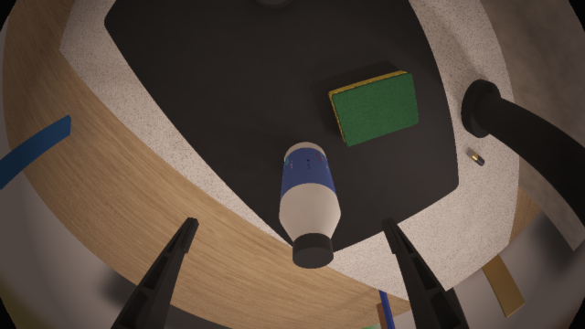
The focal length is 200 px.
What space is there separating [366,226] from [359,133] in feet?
0.616

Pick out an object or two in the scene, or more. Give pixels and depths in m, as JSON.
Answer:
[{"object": "battery", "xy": [475, 157], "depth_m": 0.232}, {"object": "bottle", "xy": [309, 205], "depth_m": 0.151}, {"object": "sponge", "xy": [375, 107], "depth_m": 0.193}]

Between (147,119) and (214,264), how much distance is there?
1898mm

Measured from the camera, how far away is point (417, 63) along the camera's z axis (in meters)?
0.185

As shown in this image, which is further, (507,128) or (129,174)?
(129,174)

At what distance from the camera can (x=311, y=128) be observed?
0.763 ft

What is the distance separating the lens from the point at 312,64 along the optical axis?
7.67 inches

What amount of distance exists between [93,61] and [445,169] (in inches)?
23.26

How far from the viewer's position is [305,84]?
206 mm

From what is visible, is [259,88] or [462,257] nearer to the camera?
[259,88]

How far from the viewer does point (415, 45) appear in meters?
0.174

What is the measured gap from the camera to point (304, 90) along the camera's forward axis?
209 millimetres

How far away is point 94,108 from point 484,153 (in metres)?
1.919

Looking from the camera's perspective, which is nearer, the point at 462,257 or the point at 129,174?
the point at 462,257

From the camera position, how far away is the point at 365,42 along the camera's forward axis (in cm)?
17.9

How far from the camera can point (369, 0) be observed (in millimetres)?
153

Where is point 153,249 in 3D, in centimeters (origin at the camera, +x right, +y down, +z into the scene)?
(-151.5, 91.9, 166.6)

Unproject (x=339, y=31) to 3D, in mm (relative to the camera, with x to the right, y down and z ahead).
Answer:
(50, -140, 175)
